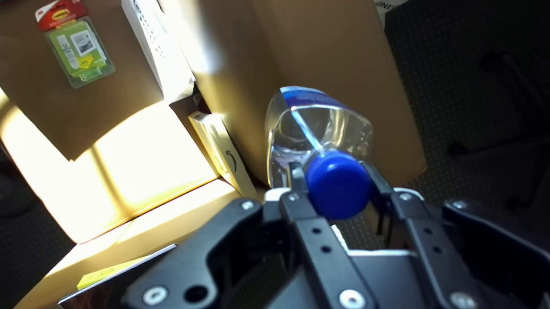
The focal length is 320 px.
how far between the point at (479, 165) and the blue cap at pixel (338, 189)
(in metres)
1.343 m
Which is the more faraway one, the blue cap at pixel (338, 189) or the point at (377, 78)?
The point at (377, 78)
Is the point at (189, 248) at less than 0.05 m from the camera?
No
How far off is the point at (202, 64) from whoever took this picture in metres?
0.497 m
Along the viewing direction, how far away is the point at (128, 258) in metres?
0.584 m
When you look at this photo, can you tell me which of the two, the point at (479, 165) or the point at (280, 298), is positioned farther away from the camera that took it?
The point at (479, 165)
